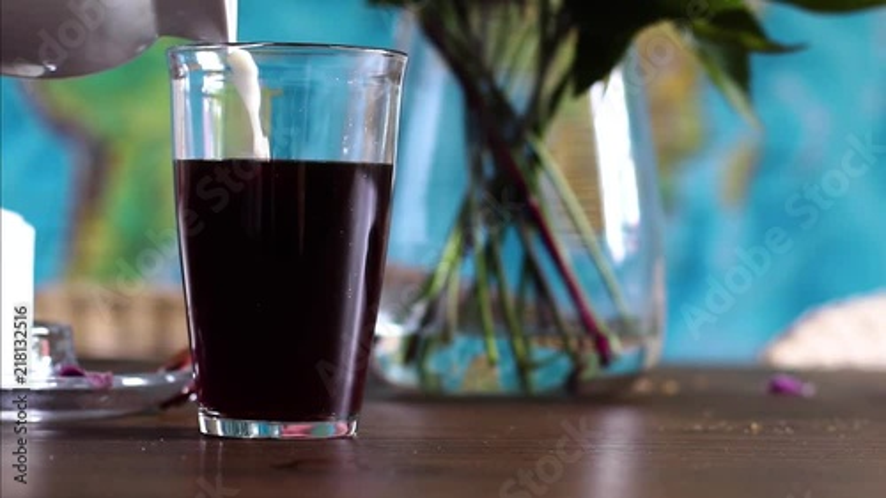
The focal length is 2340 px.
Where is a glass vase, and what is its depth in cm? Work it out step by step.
Position in the image: (521, 241)
Edges: (504, 394), (518, 78)
Apparent size = √((518 - 504)² + (394 - 78)²) = 316 px
Actual size ≈ 14.6 cm
Depth = focal length × actual size / apparent size = 2340 × 14.6 / 316 = 108.1 cm
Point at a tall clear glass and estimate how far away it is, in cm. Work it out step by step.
Position in the image: (282, 225)
Edges: (279, 435), (286, 45)
Apparent size = √((286 - 279)² + (435 - 45)²) = 390 px
Actual size ≈ 14.2 cm
Depth = focal length × actual size / apparent size = 2340 × 14.2 / 390 = 85.2 cm
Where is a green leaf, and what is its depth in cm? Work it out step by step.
Position in the image: (739, 31)
Edges: (693, 22), (800, 46)
Apparent size = √((800 - 693)² + (46 - 22)²) = 110 px
Actual size ≈ 5.0 cm
Depth = focal length × actual size / apparent size = 2340 × 5.0 / 110 = 106.4 cm
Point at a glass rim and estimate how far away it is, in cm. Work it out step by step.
Position in the image: (284, 46)
Edges: (170, 46), (408, 55)
Apparent size = √((408 - 170)² + (55 - 46)²) = 238 px
Actual size ≈ 8.7 cm
Depth = focal length × actual size / apparent size = 2340 × 8.7 / 238 = 85.5 cm
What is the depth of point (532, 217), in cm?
107.7
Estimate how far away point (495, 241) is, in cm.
107.4
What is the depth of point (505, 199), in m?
1.076
